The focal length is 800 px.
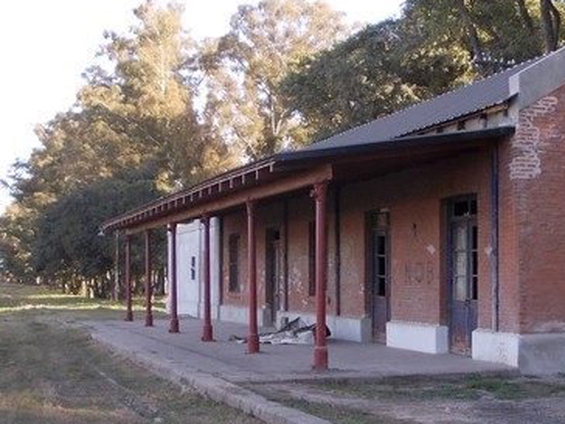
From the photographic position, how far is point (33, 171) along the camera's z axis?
61983mm

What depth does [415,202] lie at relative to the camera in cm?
1461

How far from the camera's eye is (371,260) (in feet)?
54.6

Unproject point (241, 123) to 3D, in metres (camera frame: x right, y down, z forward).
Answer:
(-2.40, -5.20, 48.36)

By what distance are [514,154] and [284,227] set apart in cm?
968

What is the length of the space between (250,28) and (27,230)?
95.9 feet

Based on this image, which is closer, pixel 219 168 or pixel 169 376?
pixel 169 376

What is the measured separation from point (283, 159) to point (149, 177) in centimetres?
3469

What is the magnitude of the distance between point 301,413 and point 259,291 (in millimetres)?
15135

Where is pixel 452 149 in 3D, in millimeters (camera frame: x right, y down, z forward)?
(2640, -961, 12378)

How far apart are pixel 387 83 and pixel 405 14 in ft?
8.39

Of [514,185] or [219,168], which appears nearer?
[514,185]

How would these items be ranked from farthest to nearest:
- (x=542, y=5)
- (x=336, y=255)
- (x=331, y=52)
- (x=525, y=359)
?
(x=331, y=52)
(x=542, y=5)
(x=336, y=255)
(x=525, y=359)

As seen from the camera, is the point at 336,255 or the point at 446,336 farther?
the point at 336,255

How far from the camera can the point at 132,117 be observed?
48.3 metres

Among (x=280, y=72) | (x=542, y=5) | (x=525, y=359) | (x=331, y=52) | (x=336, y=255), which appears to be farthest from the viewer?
(x=280, y=72)

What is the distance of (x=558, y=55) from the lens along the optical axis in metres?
12.0

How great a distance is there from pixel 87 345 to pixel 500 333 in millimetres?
9654

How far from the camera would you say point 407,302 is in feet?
48.5

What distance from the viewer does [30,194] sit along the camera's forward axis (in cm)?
6376

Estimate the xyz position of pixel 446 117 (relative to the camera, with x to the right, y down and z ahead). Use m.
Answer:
(2.79, -1.60, 13.61)

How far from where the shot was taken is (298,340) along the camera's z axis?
54.2 ft

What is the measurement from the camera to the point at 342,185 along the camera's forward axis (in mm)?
17754
